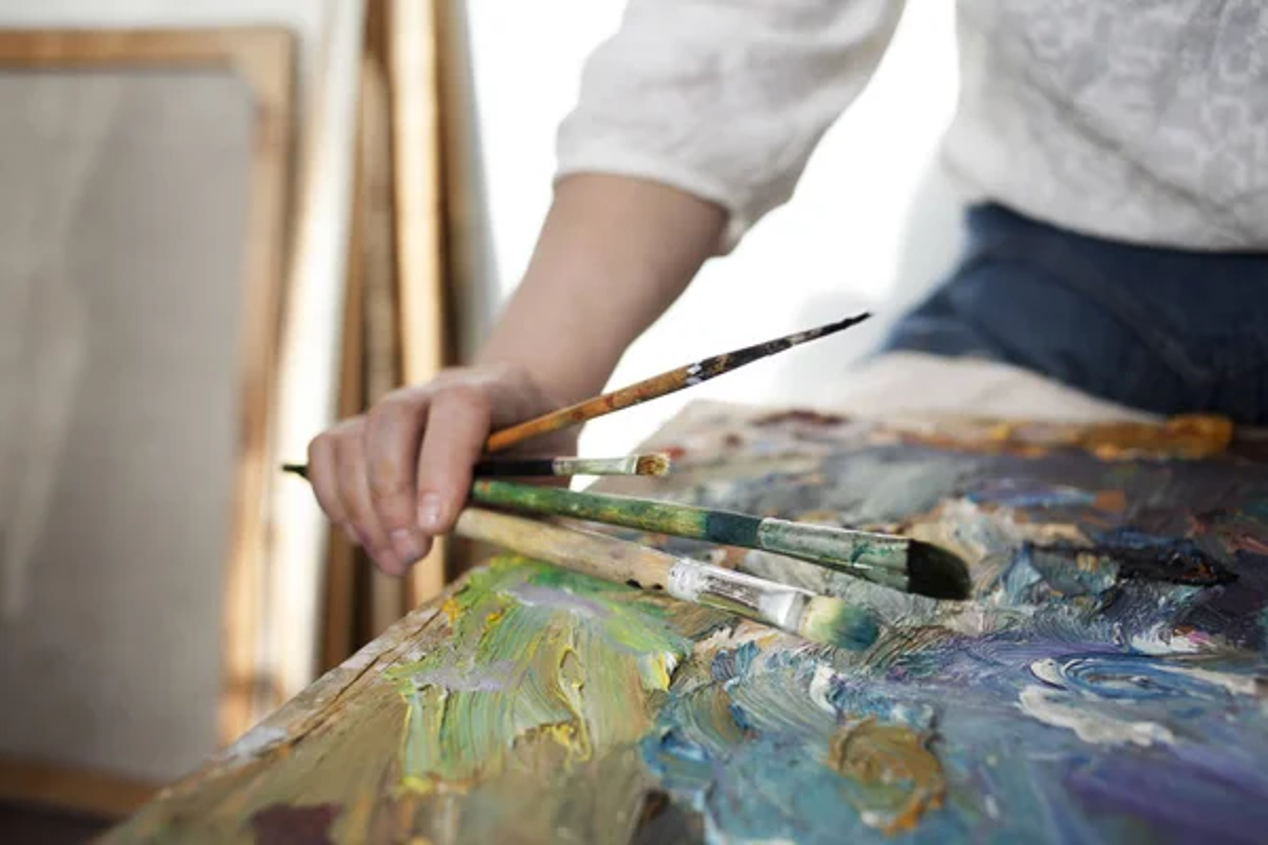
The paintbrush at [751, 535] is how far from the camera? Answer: It's roughly 0.688 metres from the lens.
